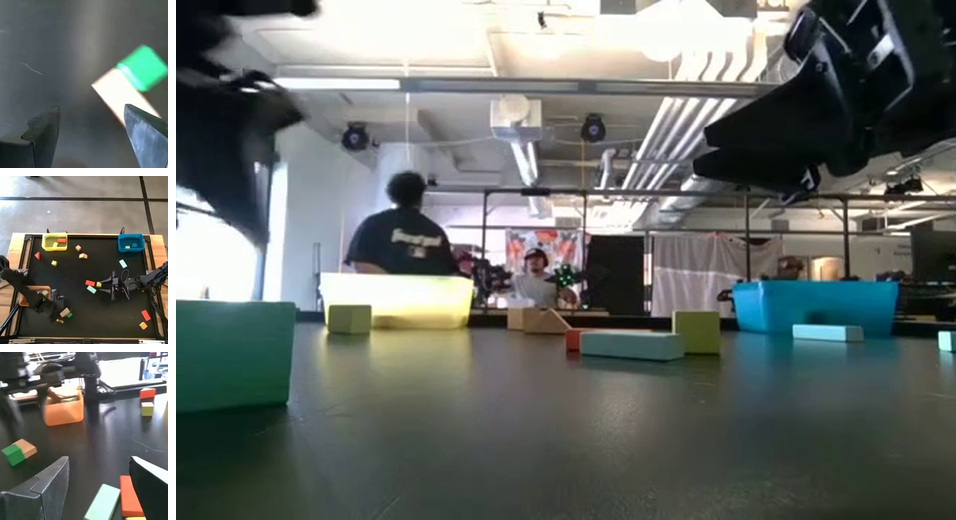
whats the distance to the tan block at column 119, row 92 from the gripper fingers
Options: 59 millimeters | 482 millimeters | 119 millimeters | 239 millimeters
59 millimeters
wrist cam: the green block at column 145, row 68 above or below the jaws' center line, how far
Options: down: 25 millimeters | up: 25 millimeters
up: 25 millimeters
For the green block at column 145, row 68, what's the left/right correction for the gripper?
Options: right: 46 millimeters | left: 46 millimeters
right: 46 millimeters
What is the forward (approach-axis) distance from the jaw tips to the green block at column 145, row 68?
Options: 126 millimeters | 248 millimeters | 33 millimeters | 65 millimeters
33 millimeters
